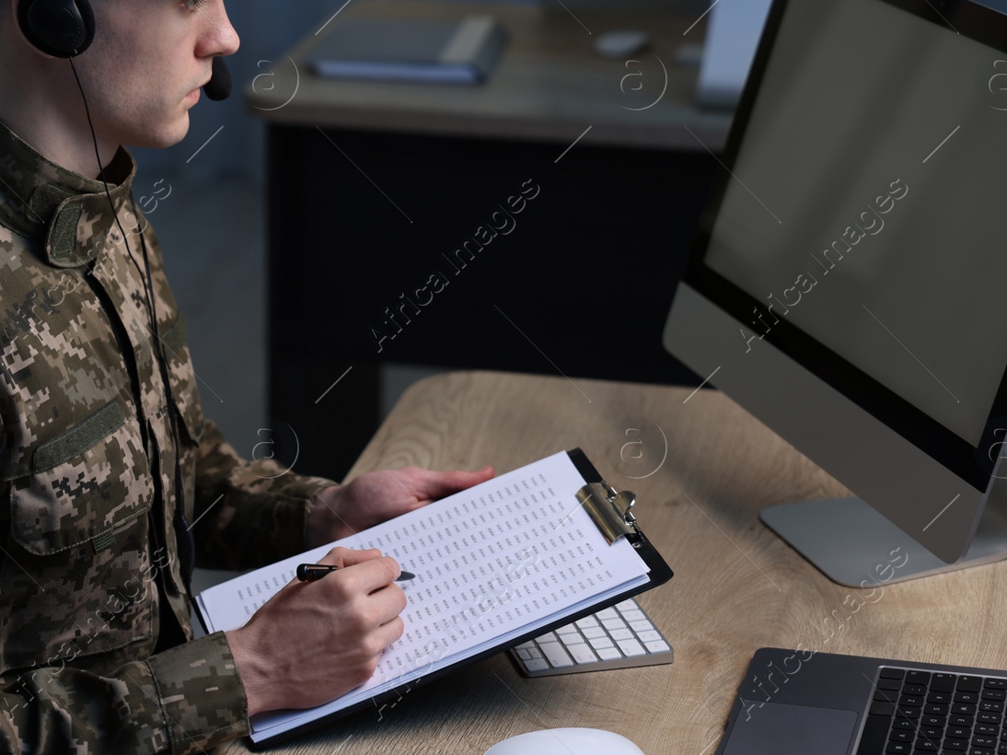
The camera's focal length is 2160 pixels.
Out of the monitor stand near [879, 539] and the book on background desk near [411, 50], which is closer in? monitor stand
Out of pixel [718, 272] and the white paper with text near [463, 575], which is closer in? white paper with text near [463, 575]
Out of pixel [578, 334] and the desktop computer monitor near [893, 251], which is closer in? desktop computer monitor near [893, 251]
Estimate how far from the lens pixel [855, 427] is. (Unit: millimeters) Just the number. 1526
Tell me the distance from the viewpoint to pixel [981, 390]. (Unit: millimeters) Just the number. 1419
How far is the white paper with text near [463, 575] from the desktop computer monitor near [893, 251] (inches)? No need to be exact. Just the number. 15
